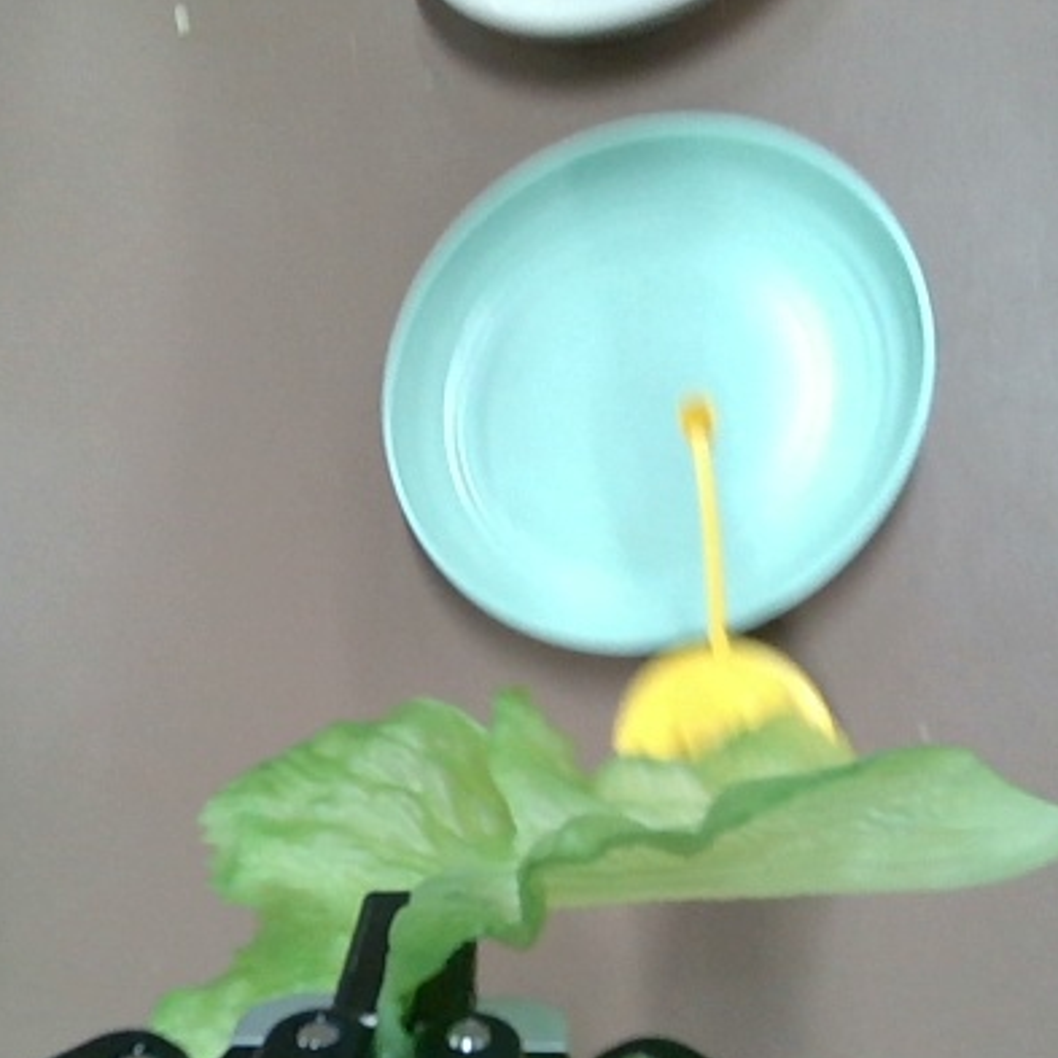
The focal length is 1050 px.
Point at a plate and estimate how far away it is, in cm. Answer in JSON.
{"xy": [663, 259], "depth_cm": 39.9}
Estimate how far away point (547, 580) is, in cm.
38.1
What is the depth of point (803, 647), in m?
0.358
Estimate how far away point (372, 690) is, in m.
0.413
